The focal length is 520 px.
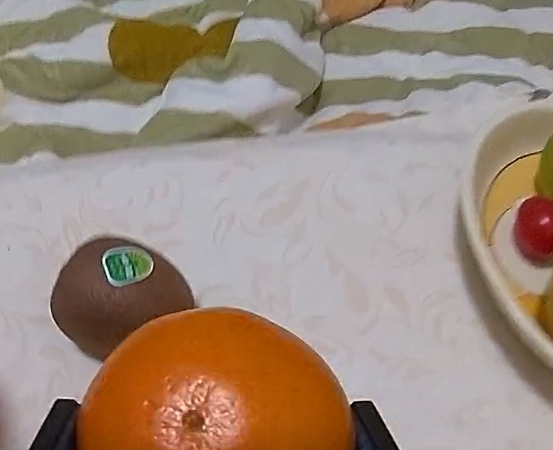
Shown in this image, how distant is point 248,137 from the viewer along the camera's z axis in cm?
53.3

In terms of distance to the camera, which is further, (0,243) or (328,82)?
(328,82)

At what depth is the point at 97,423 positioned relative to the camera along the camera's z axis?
0.09 m

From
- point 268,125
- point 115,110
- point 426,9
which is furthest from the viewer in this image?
point 426,9

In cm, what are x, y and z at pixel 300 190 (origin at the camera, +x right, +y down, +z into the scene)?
(1.3, -1.9, 28.9)

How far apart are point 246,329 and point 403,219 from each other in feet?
0.62

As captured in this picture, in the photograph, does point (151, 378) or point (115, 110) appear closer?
point (151, 378)

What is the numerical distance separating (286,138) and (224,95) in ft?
0.77

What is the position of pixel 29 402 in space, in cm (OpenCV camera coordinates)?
(-11.2, 8.0, 20.9)

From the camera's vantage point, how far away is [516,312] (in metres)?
0.20

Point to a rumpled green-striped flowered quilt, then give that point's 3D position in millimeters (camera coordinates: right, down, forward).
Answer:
(125,59), at (-188, -218, 632)

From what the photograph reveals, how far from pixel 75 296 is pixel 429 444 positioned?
163mm

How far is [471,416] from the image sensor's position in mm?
210

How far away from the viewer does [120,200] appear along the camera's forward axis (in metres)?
0.28

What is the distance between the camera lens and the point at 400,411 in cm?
21.2

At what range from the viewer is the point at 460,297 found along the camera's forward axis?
9.76 inches

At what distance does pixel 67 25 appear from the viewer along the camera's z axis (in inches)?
26.96

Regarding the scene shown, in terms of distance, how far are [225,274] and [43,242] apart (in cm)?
10.4

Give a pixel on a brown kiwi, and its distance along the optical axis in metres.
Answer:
(121,305), 0.202 metres
